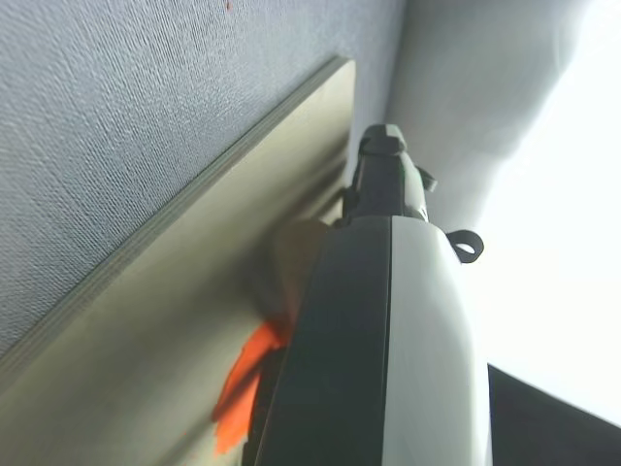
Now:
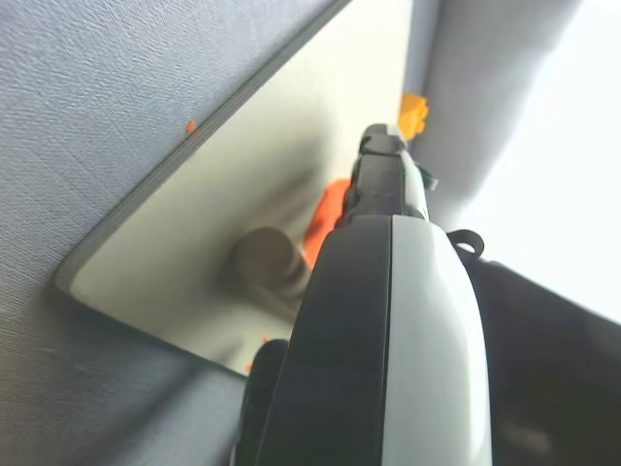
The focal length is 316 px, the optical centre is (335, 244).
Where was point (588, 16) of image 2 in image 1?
[542, 128]
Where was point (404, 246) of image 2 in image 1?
moved
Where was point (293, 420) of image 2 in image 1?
on the gripper
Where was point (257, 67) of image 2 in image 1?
[78, 275]
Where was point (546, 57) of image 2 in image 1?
[500, 164]
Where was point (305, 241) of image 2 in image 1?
[213, 418]
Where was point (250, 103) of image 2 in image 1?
[54, 347]
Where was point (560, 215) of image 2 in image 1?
[520, 306]
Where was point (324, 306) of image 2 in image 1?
on the gripper
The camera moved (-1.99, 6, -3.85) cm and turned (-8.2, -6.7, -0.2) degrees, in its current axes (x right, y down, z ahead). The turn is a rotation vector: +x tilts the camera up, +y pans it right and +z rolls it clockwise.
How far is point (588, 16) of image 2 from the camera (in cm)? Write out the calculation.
Match in image 1: (542, 128)
Lens distortion: too large to triangulate
Estimated depth ≈ 21.8 cm
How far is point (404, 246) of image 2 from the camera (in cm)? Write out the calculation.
Match in image 1: it moved, so can't triangulate
Estimated depth ≈ 7.3 cm
